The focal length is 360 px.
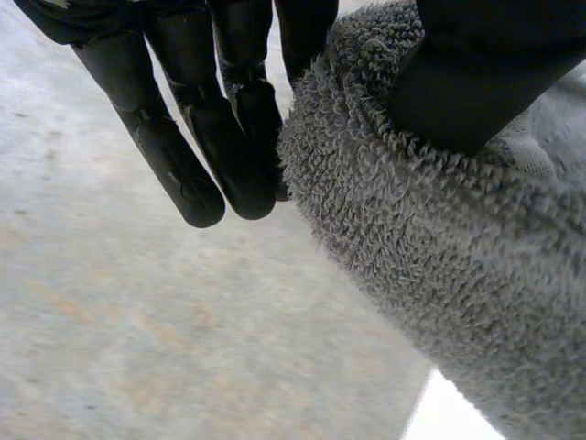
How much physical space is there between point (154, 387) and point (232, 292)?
0.186m

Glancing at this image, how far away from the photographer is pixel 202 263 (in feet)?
2.013

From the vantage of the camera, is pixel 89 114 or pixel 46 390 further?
pixel 89 114

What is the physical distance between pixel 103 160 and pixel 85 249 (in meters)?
0.156

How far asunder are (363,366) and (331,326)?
0.089 metres

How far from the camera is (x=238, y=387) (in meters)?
0.582

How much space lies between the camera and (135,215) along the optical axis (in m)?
0.608

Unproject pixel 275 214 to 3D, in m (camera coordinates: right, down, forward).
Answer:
(-0.034, -0.015, 0.661)

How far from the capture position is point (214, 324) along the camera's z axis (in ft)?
1.954

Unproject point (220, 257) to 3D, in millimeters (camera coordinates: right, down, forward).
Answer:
(-127, 59, 622)

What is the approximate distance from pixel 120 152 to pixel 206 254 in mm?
235

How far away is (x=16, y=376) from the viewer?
1.711ft

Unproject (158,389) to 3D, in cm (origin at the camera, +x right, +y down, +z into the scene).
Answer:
(-21.1, 25.9, 55.7)

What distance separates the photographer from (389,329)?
26.00 inches

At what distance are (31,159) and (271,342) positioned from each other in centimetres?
50.5

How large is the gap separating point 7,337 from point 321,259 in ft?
1.656

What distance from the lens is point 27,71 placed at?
0.623m

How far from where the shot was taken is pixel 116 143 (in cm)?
62.9

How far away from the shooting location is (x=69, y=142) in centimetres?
61.1
